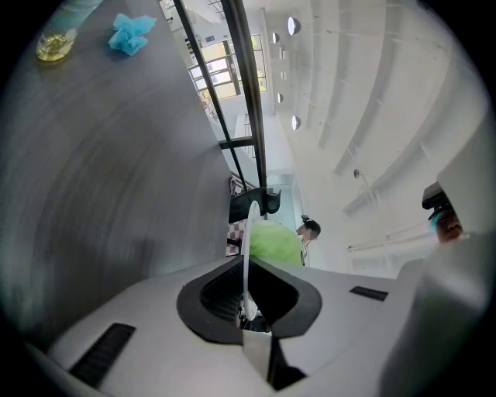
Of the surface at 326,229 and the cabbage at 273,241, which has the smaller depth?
the cabbage at 273,241

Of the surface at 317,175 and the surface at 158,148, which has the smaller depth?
the surface at 158,148

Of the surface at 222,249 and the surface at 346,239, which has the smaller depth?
the surface at 222,249

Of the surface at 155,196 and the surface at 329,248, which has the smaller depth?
the surface at 155,196

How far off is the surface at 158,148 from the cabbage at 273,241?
around 32 cm

